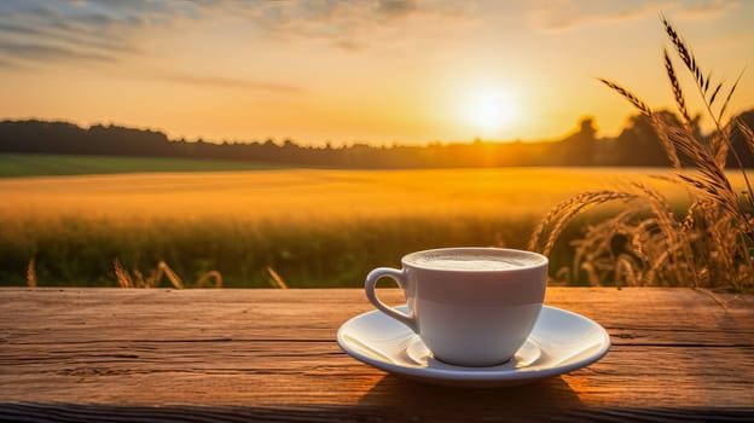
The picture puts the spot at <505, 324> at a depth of 48.3 centimetres.
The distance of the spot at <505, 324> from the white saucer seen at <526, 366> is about 2.9 centimetres.
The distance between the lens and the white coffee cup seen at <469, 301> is 47.8 centimetres.
